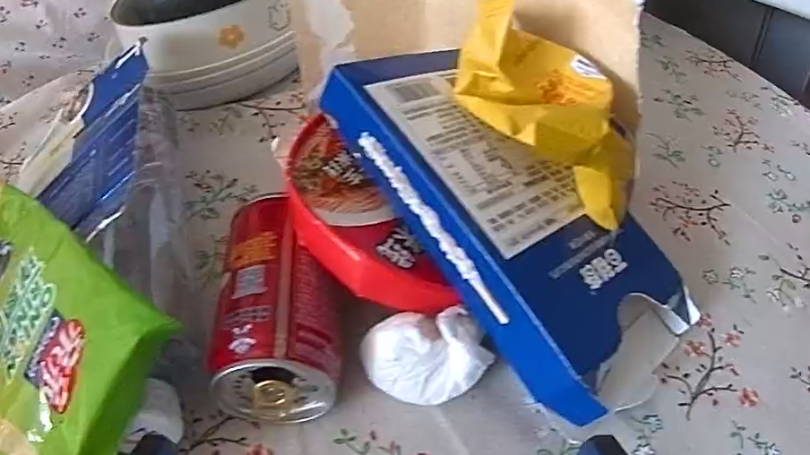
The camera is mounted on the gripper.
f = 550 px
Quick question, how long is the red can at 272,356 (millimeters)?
94 millimeters.

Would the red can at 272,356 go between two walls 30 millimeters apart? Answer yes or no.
No.

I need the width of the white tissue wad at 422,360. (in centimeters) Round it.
5 centimeters.

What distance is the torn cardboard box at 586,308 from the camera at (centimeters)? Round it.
19 centimeters.

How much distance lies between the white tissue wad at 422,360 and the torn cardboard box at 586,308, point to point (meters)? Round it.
0.06 meters.

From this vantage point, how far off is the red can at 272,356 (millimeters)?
185 millimeters.

